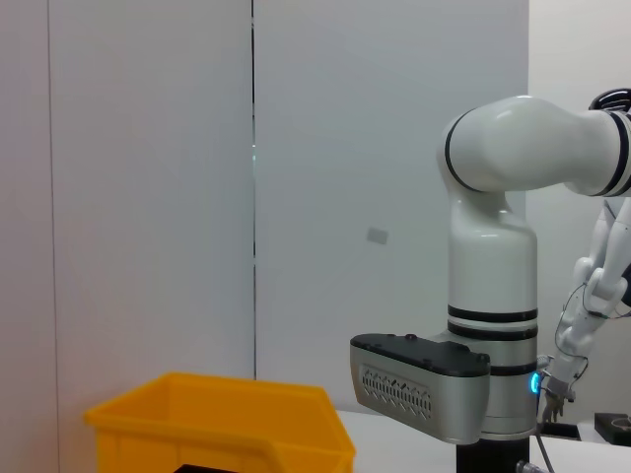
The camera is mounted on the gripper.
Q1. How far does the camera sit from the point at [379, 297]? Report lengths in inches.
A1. 34.9 in.

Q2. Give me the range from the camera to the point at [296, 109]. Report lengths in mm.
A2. 913 mm.

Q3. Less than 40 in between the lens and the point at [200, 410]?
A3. Yes.

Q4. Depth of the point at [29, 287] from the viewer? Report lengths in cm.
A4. 55.1 cm.

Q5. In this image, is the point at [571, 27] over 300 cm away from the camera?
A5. No.

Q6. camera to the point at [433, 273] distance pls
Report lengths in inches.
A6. 33.8 in.

